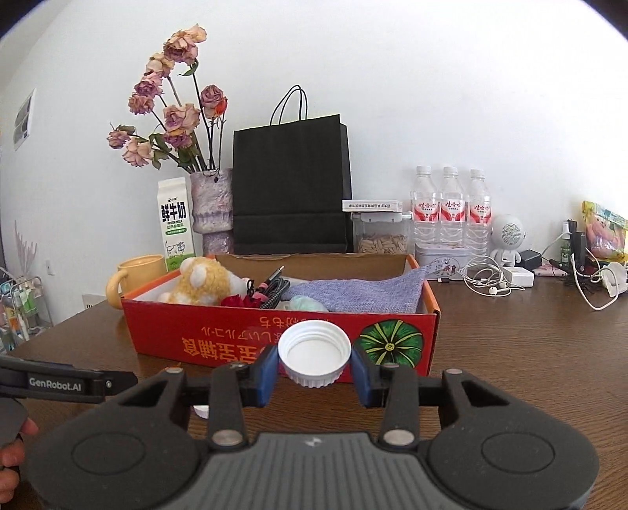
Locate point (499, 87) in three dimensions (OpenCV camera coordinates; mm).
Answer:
(450, -476, 481)

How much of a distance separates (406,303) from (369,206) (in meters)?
0.28

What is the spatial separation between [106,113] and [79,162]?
0.876 feet

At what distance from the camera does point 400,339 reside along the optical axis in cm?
22.6

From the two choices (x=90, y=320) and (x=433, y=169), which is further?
(x=433, y=169)

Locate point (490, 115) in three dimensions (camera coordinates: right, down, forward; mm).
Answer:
(417, -399, 513)

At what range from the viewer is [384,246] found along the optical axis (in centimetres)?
55.8

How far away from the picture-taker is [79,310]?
1114 mm

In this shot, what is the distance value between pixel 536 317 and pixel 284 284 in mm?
367

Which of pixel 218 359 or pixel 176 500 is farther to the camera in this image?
pixel 218 359

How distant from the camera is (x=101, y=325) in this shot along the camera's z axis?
38.5 centimetres

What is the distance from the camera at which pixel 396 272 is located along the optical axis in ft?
1.43

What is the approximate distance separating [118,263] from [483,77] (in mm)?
1309

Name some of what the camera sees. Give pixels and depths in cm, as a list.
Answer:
- red cardboard box (220, 345): 26.5 cm
- purple cloth (365, 292): 30.0 cm
- large white bottle cap (314, 352): 13.9 cm

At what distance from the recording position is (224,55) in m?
0.61

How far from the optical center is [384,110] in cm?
58.1

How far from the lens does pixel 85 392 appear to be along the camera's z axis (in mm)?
134

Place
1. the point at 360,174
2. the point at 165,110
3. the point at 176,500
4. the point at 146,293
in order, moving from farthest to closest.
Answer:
the point at 360,174 → the point at 165,110 → the point at 146,293 → the point at 176,500
